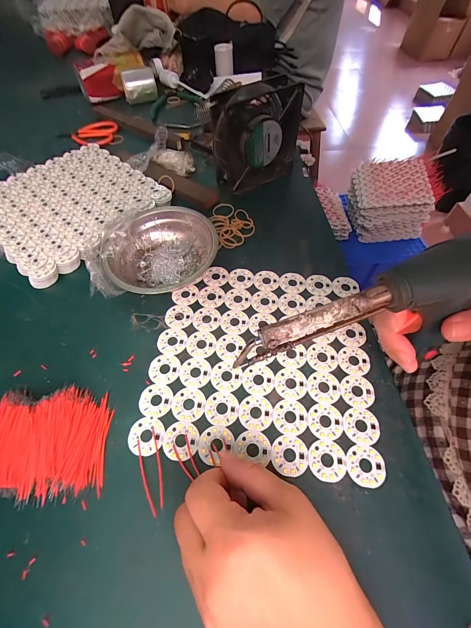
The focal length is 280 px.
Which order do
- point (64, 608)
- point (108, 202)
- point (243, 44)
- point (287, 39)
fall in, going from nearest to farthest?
point (64, 608)
point (108, 202)
point (243, 44)
point (287, 39)

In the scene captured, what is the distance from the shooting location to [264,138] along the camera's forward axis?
0.38 meters

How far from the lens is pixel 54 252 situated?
341 millimetres

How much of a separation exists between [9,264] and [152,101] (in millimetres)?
491

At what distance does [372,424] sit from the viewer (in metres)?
0.24

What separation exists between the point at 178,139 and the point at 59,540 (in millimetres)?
560

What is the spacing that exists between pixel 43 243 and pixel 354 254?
0.97 metres

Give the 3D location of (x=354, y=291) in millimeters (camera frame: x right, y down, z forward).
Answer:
(139, -27, 326)

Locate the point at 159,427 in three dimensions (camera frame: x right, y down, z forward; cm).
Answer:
(-6.7, 10.1, 24.6)

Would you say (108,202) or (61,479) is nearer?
(61,479)

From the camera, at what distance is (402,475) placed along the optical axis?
8.85 inches

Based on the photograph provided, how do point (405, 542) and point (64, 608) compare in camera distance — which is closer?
point (64, 608)

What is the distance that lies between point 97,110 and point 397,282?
0.68 meters

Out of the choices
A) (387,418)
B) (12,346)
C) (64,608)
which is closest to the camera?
(64,608)

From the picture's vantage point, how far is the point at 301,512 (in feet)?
0.56

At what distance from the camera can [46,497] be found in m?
0.21

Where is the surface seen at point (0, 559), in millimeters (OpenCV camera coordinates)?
(-168, 175, 199)

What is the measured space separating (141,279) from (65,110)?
539mm

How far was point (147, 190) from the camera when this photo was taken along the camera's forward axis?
0.41 meters

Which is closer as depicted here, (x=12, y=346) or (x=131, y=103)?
(x=12, y=346)

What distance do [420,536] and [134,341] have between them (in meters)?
0.29

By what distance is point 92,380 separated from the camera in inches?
10.63

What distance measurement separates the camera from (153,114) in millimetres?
568
